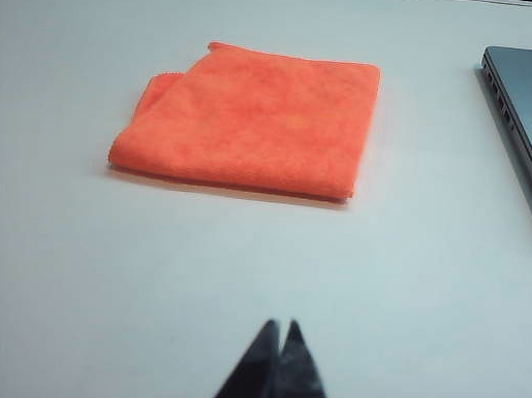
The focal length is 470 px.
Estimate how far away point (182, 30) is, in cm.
45.9
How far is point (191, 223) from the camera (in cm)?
26.9
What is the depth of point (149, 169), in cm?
29.0
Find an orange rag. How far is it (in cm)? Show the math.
Pixel: (260, 120)
Endpoints: (139, 102), (366, 135)
Size in the image = √((366 − 139)² + (135 − 102)²) = 229 px
Real size ≈ 16.5 cm
Distance = focal length × real size / size in the image = 470 × 16.5 / 229 = 33.9 cm
